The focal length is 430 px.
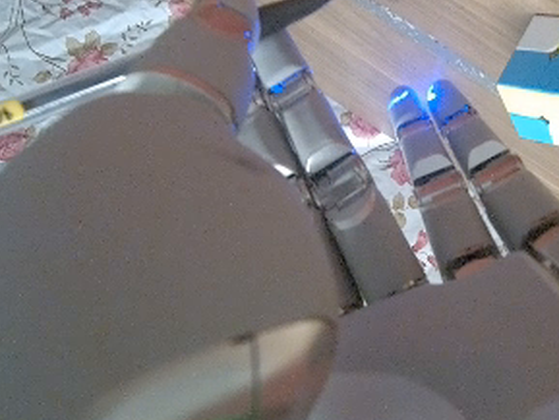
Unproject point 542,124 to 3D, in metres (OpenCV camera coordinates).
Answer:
(0.151, -0.045, 0.220)

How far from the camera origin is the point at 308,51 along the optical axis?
1.631 ft

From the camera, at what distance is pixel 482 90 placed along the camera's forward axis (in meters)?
0.33

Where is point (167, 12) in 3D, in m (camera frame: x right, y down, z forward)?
(-0.145, -0.250, 0.641)

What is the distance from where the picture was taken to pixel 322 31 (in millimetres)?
434

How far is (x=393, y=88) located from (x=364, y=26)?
0.09m

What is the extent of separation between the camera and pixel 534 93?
0.20 meters

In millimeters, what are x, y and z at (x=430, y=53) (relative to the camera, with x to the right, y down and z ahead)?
(122, -118, 330)

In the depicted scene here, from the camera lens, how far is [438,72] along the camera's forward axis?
0.35 metres

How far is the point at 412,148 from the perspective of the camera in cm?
14.7

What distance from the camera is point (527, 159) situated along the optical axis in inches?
14.60

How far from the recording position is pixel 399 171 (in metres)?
0.57

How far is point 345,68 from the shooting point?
47.2 cm
